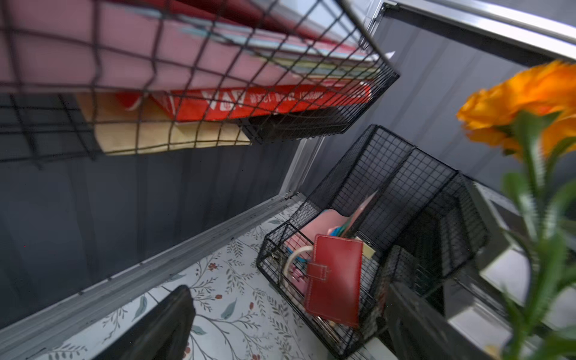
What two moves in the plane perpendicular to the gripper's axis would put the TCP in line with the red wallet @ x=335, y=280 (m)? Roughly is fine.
0.07m to the right, then 0.16m down.

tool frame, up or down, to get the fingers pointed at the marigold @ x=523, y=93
Up.

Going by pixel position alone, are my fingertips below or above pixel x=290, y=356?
Above.

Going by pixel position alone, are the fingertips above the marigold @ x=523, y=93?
No.

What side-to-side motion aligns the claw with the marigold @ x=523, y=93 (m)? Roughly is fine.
0.15m to the right.

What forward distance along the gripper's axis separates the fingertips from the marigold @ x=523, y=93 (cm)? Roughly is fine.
8cm.

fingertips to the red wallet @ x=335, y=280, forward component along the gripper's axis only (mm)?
133mm.

